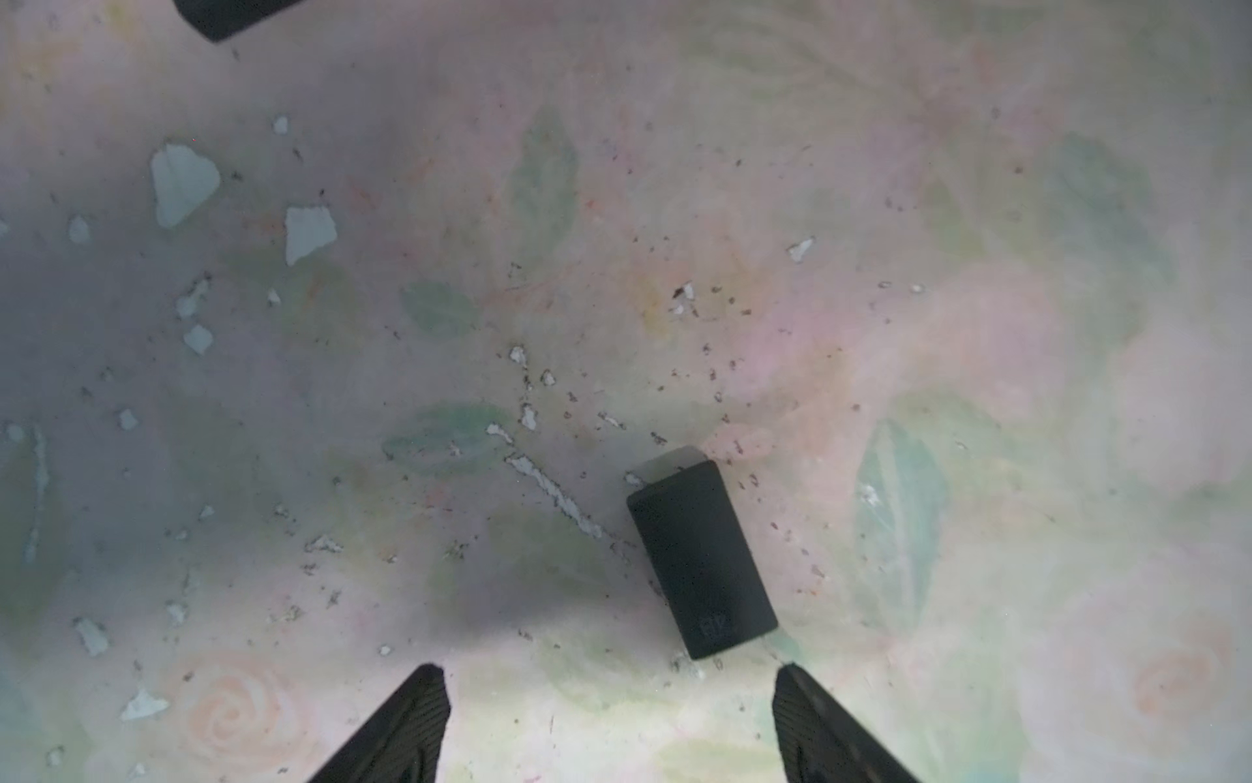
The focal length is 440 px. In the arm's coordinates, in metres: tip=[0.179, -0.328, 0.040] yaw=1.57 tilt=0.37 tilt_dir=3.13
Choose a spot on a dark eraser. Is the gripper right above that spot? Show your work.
Dark eraser: at (706, 583)
Going straight down, the gripper lands at: (615, 597)
Offset right in the image ≈ 0.023 m
Offset up in the image ≈ 0.007 m
Image right, in the arm's axes = (cos(yaw), sin(yaw)) = (cos(1.57), sin(1.57)) = (0.001, 1.000)
Image up, in the arm's axes = (-sin(yaw), cos(yaw)) = (-1.000, 0.001)
Move = offset right × image right + offset up × image up = 0.023 × (0.001, 1.000) + 0.007 × (-1.000, 0.001) = (-0.007, 0.023) m
Target = tip + move = (0.179, -0.328) + (-0.007, 0.023) = (0.172, -0.305) m
Distance to move = √((-0.007)² + 0.023²) = 0.024 m
Lined up (within 0.02 m)? 0.024 ≥ 0.02, so no
